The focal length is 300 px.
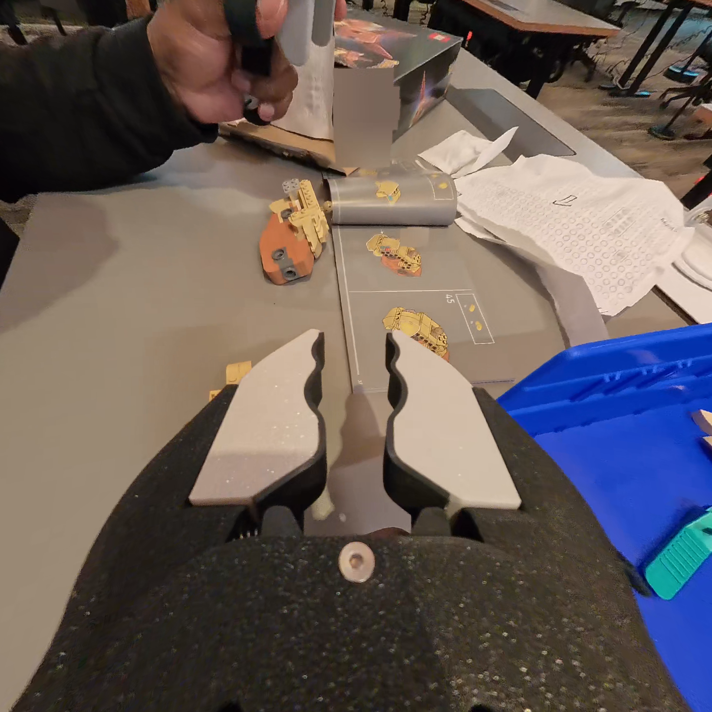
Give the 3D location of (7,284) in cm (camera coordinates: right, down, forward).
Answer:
(-27.2, -5.6, 23.3)

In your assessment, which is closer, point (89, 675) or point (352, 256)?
point (89, 675)

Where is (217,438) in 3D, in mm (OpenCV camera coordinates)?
(-35, 21, 75)

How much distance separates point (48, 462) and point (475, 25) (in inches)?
120.52

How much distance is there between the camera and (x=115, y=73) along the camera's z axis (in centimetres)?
24.4

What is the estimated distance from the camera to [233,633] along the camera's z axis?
0.042 m

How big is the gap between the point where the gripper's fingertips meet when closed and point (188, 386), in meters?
0.132

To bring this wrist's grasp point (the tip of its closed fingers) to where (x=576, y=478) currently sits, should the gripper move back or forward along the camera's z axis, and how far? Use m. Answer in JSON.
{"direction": "forward", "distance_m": 0.048}

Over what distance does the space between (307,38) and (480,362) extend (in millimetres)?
264

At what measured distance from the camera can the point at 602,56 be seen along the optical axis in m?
3.790

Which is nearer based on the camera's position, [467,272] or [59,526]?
[59,526]

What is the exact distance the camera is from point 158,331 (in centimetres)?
22.4

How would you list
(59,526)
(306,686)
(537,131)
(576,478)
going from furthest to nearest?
(537,131), (576,478), (59,526), (306,686)

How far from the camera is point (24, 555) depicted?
0.149 meters

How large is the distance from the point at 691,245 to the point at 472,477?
46.7 cm

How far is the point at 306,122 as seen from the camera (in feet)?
1.273

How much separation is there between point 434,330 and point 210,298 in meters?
0.186

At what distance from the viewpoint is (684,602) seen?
16.2 cm

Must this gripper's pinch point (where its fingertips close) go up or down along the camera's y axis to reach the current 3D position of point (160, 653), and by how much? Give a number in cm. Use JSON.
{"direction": "down", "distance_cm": 5.0}

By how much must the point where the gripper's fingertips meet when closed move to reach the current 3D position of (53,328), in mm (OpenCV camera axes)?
(-220, -11, 73)

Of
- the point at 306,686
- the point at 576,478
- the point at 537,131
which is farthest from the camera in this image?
the point at 537,131

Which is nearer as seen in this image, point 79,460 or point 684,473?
point 79,460

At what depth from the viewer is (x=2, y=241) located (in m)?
0.245

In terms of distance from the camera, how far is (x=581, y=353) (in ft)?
0.390

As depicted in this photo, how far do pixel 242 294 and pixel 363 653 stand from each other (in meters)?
0.249

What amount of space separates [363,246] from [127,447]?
245mm

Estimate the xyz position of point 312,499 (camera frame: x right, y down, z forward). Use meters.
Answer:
(-0.011, 0.036, 0.076)
